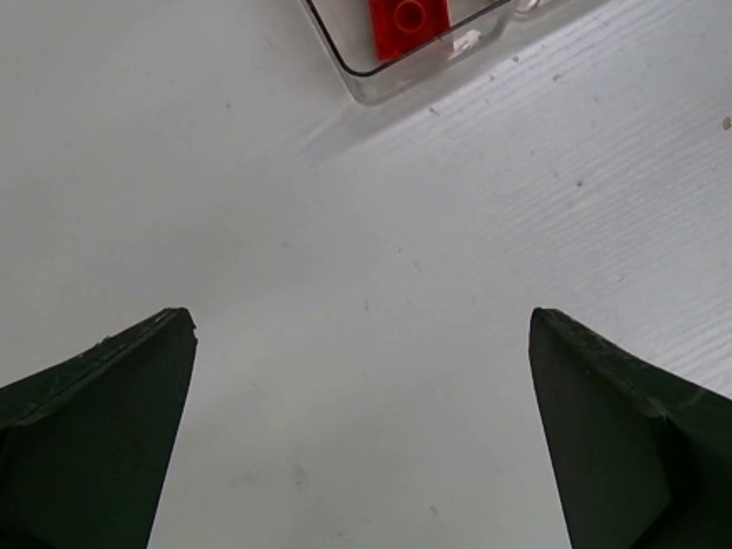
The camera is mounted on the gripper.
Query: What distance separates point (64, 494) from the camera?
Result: ~3.7 in
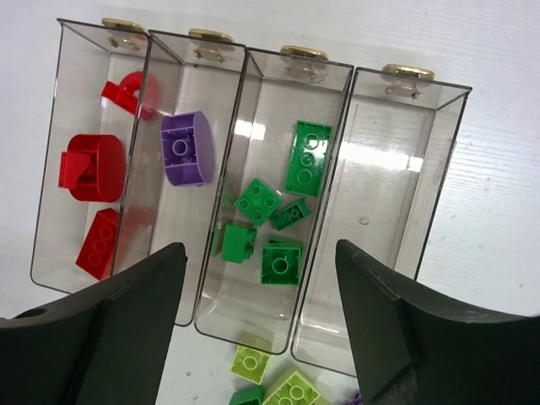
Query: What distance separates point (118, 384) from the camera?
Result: ~3.3 in
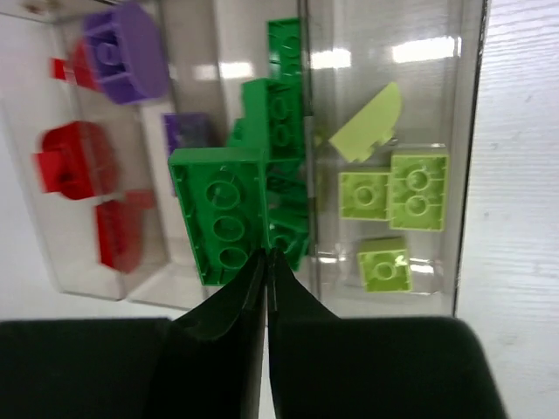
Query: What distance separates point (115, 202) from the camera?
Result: ~11.7 in
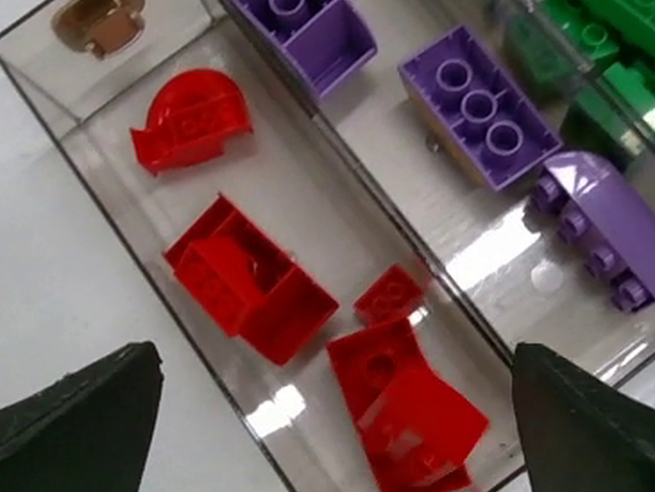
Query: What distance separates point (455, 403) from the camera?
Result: ~9.0 in
